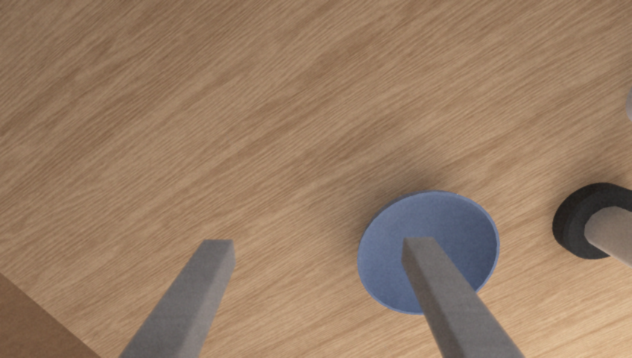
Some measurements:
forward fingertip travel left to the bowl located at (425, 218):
22.7 cm
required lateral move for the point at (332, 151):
right
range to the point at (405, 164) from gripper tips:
25.6 cm
